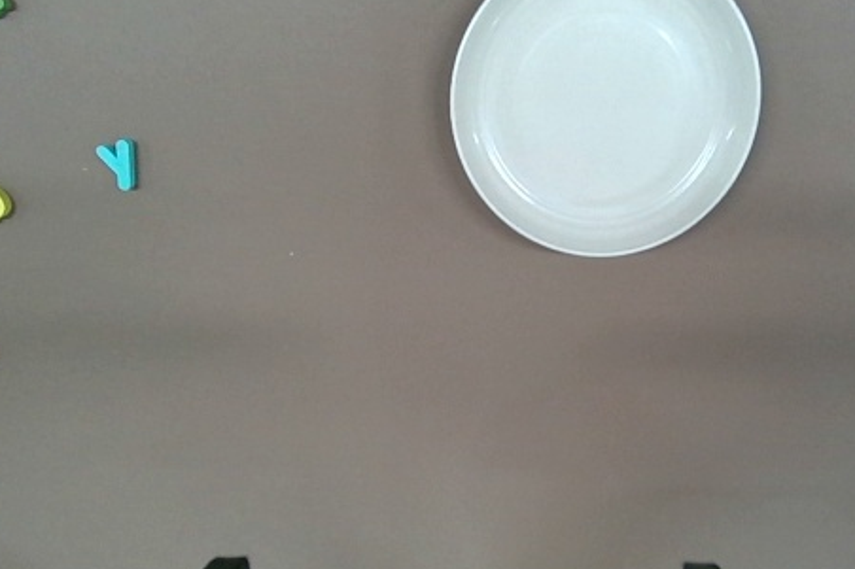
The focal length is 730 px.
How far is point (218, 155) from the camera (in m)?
0.503
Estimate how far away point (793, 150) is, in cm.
49.8
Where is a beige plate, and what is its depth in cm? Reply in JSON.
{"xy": [604, 95], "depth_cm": 48.2}
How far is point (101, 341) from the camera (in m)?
0.554
